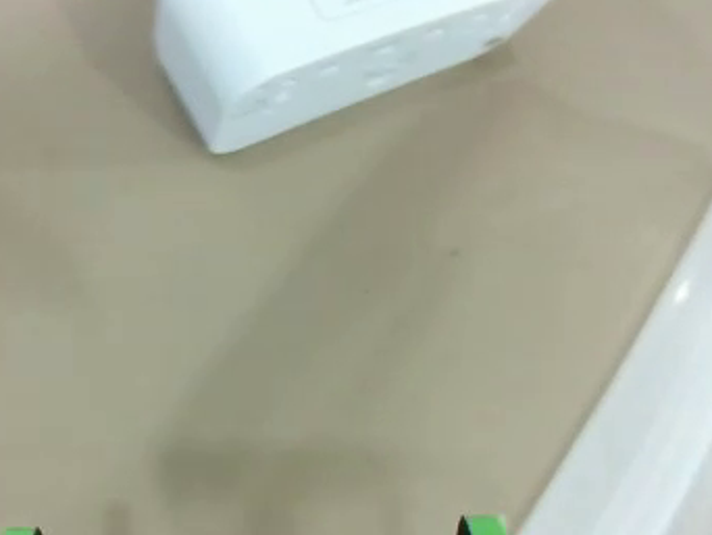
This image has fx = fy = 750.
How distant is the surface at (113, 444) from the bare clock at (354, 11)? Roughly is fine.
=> I get 16 cm.
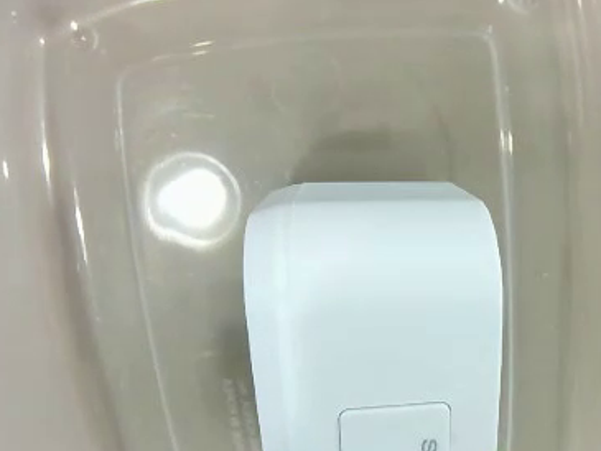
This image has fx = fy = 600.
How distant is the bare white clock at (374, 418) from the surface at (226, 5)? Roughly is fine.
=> I get 12 cm.
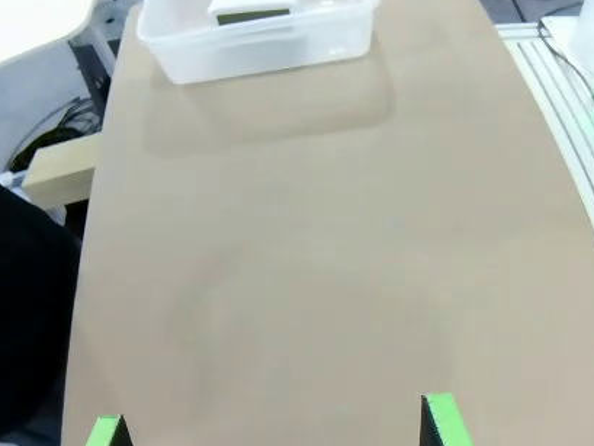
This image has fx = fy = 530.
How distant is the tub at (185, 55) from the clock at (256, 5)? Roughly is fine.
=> I get 13 cm.
